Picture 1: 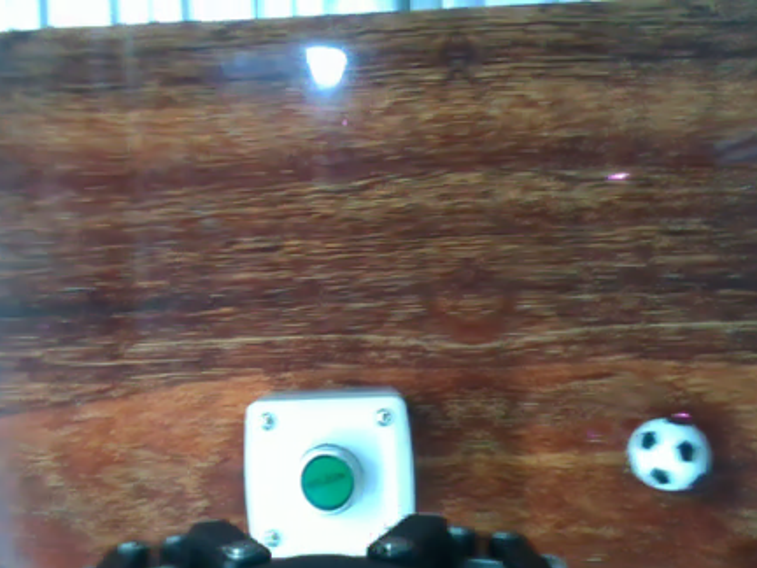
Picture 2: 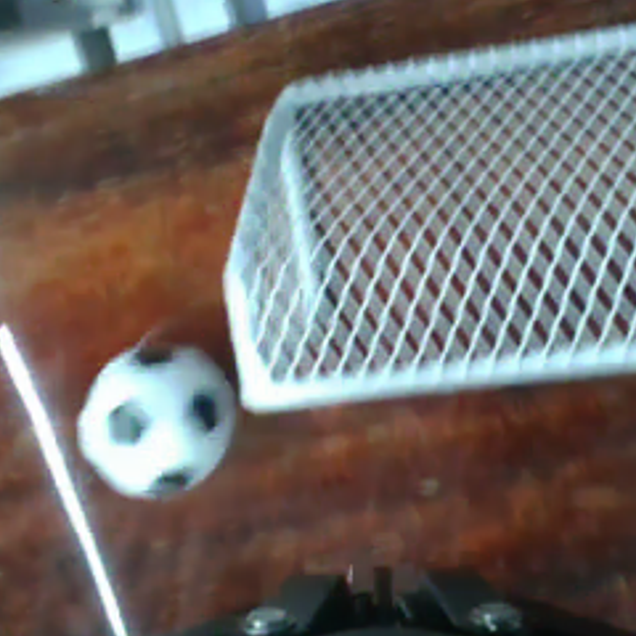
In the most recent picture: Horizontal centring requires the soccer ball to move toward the right.
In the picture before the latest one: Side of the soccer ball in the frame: right.
